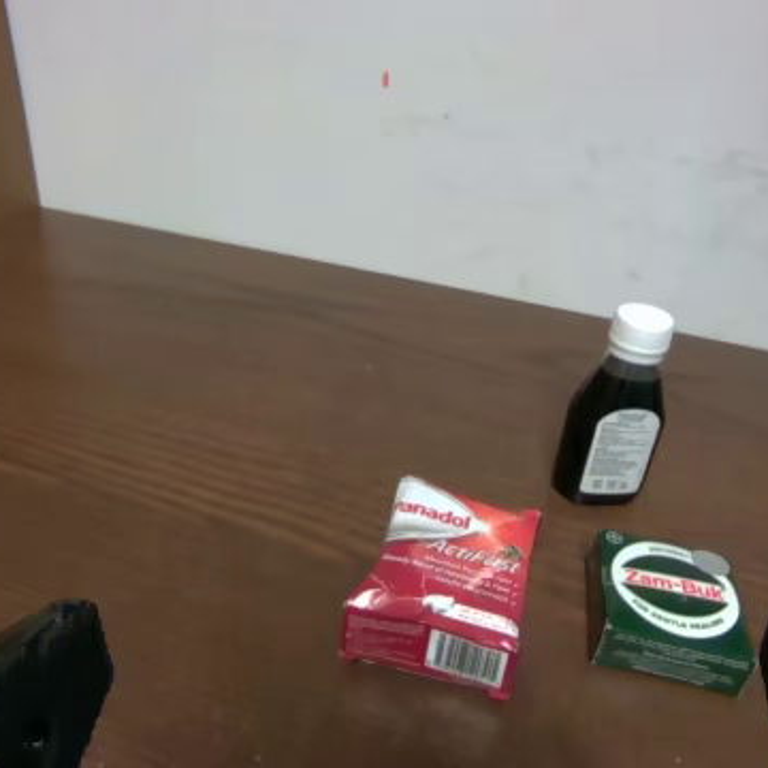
the white cap width across ... 0.028 m
the red Panadol packet @ (436, 606) / the white cap @ (643, 323) distance ... 0.169 m
the red Panadol packet physical width ... 0.061 m
